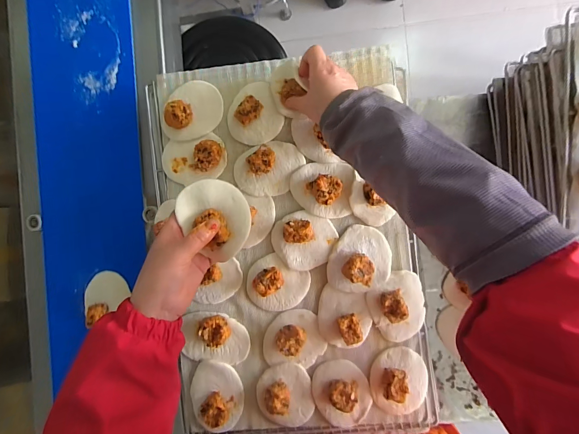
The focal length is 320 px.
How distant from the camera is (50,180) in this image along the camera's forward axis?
568mm

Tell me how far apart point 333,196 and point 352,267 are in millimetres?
111

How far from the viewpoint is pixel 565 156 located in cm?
48.1

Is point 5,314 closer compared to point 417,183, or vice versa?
point 417,183

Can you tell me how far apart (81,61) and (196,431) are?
67.9 centimetres

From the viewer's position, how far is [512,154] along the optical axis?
1.869ft

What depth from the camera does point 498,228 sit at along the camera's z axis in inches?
11.20

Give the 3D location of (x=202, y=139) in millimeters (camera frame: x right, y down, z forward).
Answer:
(-144, -128, 508)

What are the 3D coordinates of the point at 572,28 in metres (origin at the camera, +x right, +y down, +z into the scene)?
(0.402, -0.269, 0.475)

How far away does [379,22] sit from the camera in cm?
138.0

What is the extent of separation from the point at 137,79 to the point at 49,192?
10.66 inches

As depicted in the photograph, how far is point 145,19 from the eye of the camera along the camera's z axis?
55.2 cm

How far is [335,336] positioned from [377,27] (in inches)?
54.11

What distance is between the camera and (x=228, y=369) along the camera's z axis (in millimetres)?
511

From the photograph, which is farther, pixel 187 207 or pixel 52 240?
pixel 52 240

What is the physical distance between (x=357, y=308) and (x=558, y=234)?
11.38 inches

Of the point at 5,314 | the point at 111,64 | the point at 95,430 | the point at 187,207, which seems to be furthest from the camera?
the point at 5,314

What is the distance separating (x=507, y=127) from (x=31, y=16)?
2.905 ft

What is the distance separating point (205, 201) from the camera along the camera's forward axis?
37.1cm

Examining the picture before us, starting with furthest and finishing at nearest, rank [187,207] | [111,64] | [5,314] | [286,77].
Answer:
[5,314], [111,64], [286,77], [187,207]

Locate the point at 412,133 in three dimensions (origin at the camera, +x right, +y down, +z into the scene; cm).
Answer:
(12.9, -8.8, 34.1)

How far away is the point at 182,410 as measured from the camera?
0.527 meters
